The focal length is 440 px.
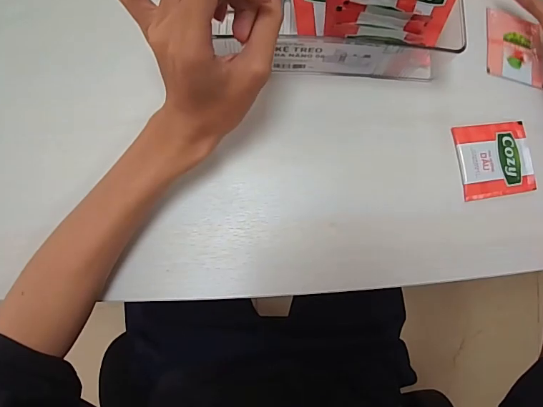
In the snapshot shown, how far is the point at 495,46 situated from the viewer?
36.0 cm

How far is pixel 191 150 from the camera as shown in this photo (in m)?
0.29

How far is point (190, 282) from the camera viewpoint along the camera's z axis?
33.6cm

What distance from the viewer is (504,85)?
14.18 inches

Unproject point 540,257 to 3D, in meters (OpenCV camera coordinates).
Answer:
(0.242, 0.049, 0.344)

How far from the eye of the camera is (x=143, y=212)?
30.7 cm

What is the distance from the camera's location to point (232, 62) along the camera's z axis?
0.25 m

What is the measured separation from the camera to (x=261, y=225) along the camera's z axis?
1.116ft

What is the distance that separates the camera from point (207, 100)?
0.26 metres

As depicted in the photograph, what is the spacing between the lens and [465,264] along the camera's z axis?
1.120 feet
